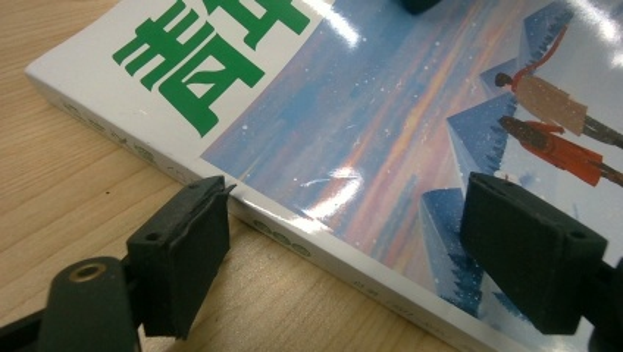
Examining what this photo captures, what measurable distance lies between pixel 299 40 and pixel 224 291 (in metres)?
0.098

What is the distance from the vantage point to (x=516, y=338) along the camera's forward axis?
8.0cm

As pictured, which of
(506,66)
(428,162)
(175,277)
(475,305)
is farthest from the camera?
(506,66)

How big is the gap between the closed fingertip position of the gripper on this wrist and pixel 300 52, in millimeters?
58

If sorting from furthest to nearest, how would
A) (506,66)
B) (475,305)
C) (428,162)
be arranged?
(506,66)
(428,162)
(475,305)

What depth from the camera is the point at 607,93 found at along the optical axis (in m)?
0.130

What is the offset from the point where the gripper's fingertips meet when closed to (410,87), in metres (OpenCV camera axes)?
(0.027, -0.040, 0.008)

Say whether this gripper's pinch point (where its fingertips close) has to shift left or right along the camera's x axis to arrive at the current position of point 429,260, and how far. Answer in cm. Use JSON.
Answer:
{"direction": "right", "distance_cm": 2.2}

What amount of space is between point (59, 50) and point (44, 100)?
0.95 inches

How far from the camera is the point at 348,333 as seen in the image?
97 millimetres

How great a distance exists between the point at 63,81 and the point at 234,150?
63mm

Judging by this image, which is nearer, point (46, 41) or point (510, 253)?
point (510, 253)

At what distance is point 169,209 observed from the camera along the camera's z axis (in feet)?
0.229

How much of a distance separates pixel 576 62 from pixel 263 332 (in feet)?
0.547

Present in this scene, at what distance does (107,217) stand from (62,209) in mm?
15

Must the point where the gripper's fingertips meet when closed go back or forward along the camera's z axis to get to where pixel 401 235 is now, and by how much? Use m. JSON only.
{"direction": "back", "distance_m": 0.022}

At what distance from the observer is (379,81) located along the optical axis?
0.120 metres

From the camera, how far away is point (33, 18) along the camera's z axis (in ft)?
0.482

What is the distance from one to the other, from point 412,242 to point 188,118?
0.259ft

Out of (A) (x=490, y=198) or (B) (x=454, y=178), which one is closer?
(A) (x=490, y=198)

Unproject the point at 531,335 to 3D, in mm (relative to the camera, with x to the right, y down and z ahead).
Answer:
(56, 41, 80)

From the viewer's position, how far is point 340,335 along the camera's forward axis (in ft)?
0.316

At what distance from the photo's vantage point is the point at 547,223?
0.064m

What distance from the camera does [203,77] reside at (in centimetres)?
11.2

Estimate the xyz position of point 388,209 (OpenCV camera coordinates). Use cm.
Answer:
(2.3, 1.0, 9.4)

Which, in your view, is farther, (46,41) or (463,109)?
(46,41)

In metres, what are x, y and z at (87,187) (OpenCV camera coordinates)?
(-0.077, 0.004, 0.109)
